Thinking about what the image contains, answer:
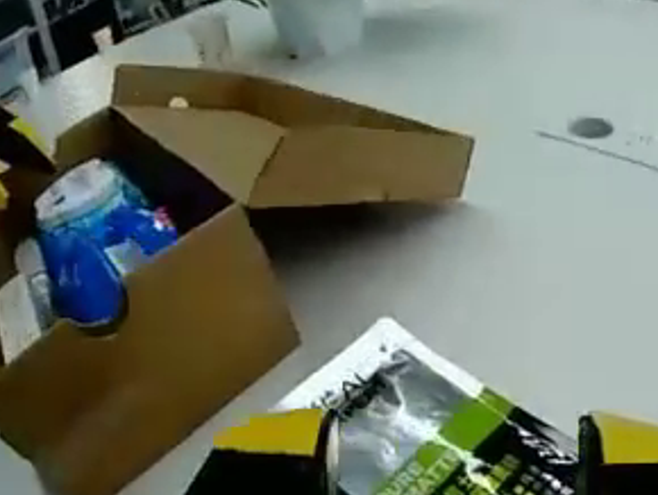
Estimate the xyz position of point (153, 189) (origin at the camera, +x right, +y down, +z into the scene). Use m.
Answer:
(-0.135, -0.039, 0.344)

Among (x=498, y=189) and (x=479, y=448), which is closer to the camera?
(x=479, y=448)

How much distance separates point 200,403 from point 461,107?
1.151 feet

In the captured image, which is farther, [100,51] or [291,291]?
[100,51]

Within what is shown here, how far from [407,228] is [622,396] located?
17.3 centimetres

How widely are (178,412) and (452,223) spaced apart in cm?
20.1

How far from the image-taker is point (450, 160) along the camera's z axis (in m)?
0.277

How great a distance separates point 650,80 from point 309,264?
0.400 m

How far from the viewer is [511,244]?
27.1 cm

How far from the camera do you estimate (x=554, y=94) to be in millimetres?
412

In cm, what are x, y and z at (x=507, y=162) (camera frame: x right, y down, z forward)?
(13.4, -6.4, 34.0)

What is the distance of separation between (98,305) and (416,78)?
1.382 ft

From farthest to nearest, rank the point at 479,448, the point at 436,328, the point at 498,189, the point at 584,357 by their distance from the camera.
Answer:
the point at 498,189 > the point at 436,328 > the point at 584,357 > the point at 479,448

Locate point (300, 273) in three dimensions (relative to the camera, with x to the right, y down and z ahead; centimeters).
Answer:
(-1.8, 1.6, 30.0)

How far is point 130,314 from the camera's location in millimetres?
188

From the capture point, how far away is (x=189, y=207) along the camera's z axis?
0.913 ft

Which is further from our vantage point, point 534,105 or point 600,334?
point 534,105

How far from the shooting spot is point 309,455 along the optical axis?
3.66 inches

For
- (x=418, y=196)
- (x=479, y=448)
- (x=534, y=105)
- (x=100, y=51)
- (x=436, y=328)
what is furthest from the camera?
(x=100, y=51)

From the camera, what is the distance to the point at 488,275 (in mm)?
257

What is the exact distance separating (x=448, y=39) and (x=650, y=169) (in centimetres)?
41.9

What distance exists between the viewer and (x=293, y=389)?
0.233 m

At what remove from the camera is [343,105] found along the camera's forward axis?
368 millimetres
